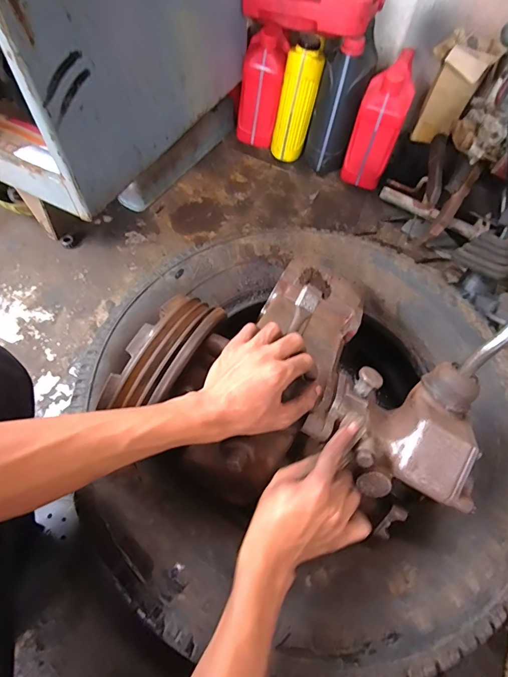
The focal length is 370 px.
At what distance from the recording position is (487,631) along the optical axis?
0.412m

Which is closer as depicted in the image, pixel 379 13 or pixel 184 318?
pixel 184 318

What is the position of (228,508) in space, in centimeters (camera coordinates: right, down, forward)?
(-3.4, 22.1, 47.7)

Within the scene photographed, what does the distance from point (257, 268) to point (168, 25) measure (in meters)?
0.477

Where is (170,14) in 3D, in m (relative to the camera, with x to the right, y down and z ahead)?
(-0.153, -0.592, 0.666)

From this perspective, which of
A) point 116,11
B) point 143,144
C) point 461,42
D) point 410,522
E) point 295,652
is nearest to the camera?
point 295,652

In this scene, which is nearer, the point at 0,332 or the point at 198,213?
the point at 0,332

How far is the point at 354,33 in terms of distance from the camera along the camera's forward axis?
785mm

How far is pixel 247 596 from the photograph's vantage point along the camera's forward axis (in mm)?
328

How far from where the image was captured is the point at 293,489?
1.173 feet

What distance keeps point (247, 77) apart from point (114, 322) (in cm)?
76.9

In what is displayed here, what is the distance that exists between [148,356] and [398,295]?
0.474 meters

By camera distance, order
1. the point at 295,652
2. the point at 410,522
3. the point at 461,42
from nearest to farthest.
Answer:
the point at 295,652
the point at 410,522
the point at 461,42

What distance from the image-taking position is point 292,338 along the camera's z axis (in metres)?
0.383

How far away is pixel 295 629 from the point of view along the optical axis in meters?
0.399

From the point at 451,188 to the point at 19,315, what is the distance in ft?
3.252

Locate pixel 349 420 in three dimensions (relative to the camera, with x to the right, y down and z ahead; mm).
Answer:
(105, 89, 399)

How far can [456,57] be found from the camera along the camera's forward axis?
2.616 ft

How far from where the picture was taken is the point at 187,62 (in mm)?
757

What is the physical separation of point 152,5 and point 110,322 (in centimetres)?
54.5

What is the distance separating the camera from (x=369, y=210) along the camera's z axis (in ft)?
3.249

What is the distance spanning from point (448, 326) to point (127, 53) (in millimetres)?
708

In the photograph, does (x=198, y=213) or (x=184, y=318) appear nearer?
(x=184, y=318)
